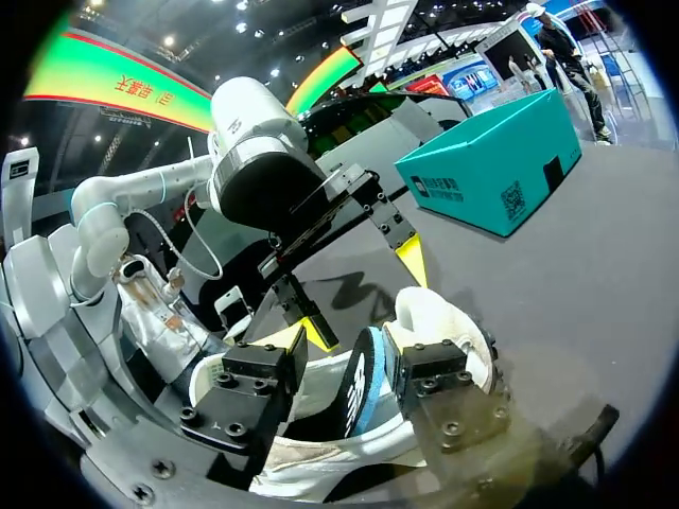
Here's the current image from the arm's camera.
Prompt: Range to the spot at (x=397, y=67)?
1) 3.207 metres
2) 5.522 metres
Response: 2)

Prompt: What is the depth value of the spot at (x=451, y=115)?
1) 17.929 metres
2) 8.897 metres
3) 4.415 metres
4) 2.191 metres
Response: 4)

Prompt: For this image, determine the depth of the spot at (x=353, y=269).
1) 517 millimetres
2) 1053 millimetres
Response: 1)

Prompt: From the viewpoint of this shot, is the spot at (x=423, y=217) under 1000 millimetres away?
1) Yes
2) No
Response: 1)

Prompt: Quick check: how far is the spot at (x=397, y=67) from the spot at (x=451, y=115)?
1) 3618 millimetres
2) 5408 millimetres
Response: 2)

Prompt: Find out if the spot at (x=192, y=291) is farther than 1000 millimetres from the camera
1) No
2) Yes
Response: 2)

